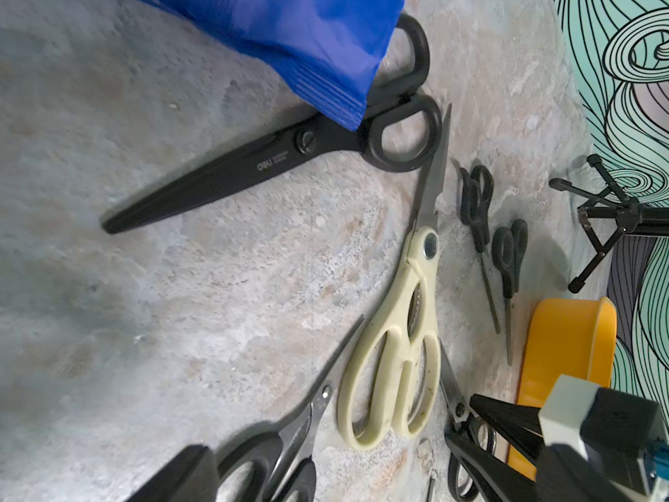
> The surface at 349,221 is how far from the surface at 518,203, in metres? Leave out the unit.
0.226
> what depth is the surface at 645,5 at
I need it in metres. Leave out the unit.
0.359
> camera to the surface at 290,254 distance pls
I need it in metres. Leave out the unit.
0.157
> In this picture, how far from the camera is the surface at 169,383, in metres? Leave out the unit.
0.128
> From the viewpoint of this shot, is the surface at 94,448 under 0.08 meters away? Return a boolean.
False
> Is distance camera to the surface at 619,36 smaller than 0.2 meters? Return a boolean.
False
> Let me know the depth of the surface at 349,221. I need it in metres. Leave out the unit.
0.179
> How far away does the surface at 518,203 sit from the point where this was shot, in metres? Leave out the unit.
0.325
